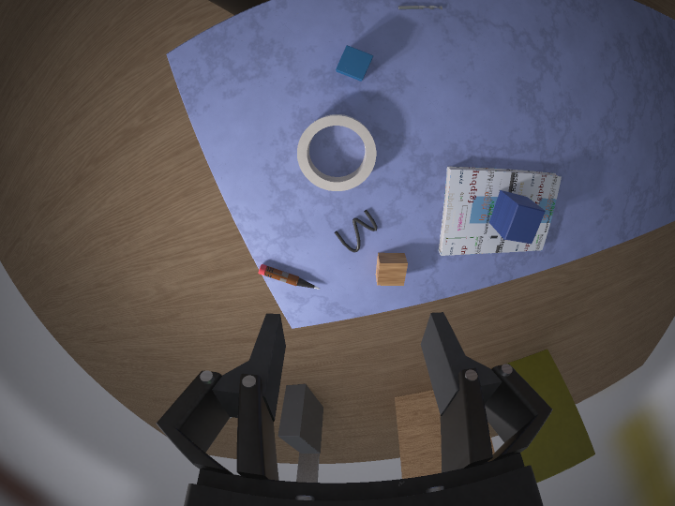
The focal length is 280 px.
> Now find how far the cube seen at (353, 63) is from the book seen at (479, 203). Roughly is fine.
~10 in
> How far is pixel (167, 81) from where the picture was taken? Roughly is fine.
~38 in
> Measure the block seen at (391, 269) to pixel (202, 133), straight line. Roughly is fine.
~14 in
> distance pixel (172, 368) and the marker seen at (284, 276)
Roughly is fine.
~100 in
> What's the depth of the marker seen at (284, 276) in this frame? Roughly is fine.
~18 in
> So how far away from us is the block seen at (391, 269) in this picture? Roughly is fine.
~17 in
